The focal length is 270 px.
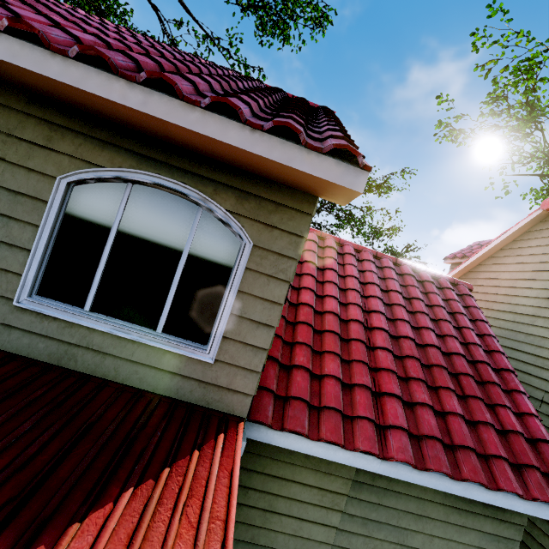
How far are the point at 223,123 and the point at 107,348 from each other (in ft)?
7.89

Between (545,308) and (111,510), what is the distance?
31.8 ft

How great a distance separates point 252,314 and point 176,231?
3.85 ft

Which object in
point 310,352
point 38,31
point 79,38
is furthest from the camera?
point 310,352

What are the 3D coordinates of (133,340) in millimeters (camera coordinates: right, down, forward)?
(-1424, 662, 2770)

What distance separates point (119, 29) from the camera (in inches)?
177

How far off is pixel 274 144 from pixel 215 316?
1772 mm

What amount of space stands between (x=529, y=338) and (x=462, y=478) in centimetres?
555

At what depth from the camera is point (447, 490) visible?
3.75 meters

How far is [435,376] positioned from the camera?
190 inches

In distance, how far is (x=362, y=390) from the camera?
4148 mm

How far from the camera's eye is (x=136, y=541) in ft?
5.09

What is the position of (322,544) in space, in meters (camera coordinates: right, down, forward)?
(0.72, 4.02, 4.09)

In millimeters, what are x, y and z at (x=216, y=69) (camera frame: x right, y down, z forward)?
(-981, -3467, 4652)

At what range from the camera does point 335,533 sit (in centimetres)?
411

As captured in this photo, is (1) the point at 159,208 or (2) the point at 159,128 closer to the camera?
(2) the point at 159,128

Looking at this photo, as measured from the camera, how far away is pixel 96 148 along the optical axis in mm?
2723

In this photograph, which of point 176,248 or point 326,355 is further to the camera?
point 326,355

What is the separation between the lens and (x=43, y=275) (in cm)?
273

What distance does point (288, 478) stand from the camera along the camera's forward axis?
13.2 ft

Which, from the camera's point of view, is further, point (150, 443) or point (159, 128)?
point (159, 128)

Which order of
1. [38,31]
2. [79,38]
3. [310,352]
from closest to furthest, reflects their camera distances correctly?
[38,31]
[79,38]
[310,352]

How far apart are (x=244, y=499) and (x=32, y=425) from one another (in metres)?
3.20
